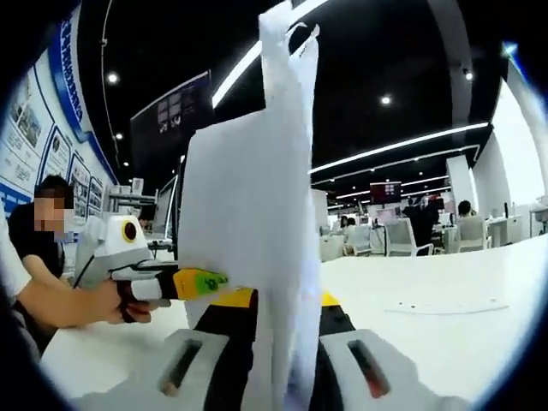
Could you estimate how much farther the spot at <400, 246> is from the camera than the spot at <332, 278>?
1135mm

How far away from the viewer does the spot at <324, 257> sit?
3445mm

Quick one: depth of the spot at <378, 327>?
212mm

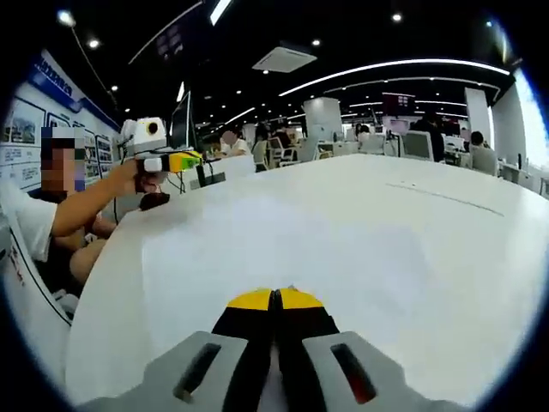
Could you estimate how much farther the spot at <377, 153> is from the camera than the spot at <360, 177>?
2658mm

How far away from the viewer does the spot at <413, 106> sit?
1865mm

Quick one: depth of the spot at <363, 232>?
184mm

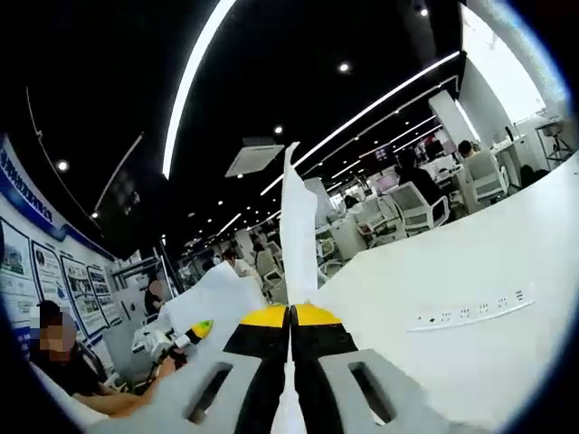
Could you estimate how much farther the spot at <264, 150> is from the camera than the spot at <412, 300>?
2867mm

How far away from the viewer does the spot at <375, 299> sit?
467mm

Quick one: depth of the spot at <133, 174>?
558mm

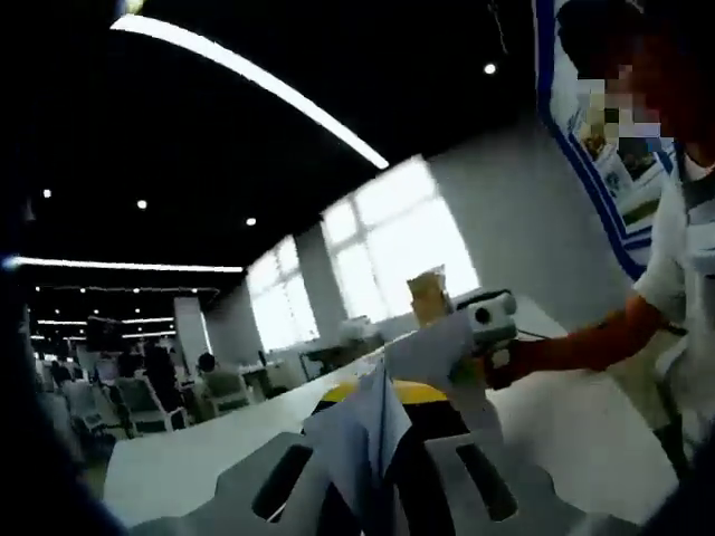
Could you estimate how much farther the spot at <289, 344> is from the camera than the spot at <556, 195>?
1855mm

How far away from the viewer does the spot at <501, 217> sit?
2232mm

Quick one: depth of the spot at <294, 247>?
3726mm

